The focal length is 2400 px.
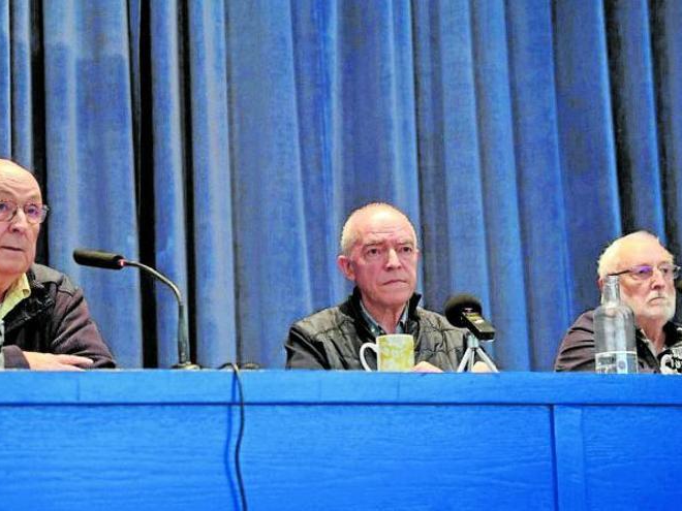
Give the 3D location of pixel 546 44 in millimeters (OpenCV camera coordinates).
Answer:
(640, -657, 7484)

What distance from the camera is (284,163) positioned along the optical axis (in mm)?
6571

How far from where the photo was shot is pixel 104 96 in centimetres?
623

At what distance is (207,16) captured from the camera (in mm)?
6543

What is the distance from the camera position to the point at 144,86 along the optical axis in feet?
21.4

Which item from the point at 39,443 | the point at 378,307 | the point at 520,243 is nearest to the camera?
the point at 39,443

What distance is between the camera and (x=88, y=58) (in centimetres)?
629

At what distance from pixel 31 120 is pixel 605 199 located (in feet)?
6.72

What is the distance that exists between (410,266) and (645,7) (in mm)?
1883

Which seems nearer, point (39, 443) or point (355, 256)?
point (39, 443)

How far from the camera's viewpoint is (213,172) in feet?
21.1

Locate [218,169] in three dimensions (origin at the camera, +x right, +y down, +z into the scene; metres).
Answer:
(-0.33, -0.23, 6.45)

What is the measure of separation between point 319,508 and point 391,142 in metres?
3.82

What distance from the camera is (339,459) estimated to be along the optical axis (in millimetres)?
3192

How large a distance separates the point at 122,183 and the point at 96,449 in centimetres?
326

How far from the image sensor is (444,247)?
706 cm

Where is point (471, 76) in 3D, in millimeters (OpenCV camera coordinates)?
(391, -535, 7179)

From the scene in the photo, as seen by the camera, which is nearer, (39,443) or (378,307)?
(39,443)

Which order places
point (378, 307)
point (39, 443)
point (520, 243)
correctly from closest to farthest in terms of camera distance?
point (39, 443) < point (378, 307) < point (520, 243)

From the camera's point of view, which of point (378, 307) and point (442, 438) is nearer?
point (442, 438)

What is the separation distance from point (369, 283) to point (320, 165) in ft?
2.62

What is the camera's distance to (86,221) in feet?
20.4

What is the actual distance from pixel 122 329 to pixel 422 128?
141 centimetres
